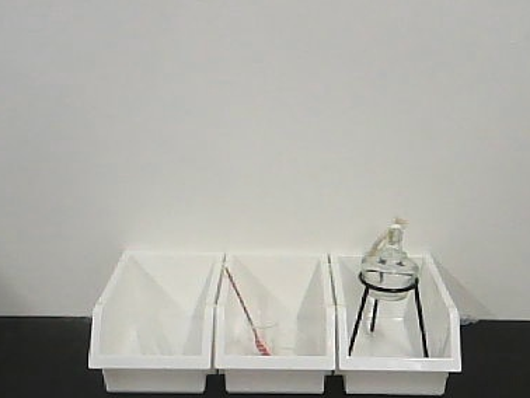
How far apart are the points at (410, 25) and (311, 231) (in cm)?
31.7
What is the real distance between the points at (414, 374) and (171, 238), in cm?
41.9
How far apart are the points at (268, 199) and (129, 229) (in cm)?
21.5
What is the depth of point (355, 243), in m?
1.047
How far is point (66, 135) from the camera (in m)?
0.988
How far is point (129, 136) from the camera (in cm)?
98.4
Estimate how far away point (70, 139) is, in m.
0.989
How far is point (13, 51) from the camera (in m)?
0.947
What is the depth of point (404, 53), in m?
0.935
